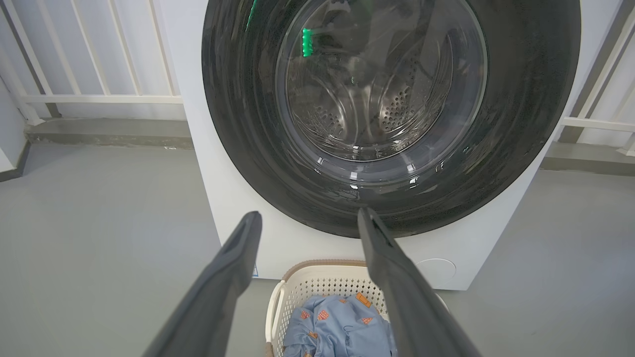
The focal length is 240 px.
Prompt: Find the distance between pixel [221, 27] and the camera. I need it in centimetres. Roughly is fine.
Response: 29

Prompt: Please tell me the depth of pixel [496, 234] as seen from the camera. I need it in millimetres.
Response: 457

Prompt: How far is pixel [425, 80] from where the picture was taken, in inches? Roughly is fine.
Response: 14

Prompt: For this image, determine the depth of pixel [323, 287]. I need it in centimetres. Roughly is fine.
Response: 51

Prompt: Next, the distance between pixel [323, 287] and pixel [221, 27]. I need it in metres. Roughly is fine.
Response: 0.49

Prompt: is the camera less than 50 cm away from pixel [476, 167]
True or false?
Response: True.

